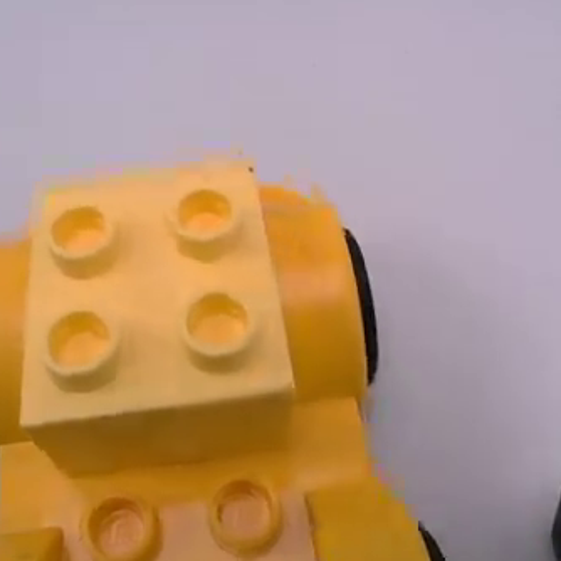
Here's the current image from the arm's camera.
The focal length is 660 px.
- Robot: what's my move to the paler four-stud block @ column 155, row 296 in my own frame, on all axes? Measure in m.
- left 0.010 m, then up 0.033 m, then forward 0.004 m
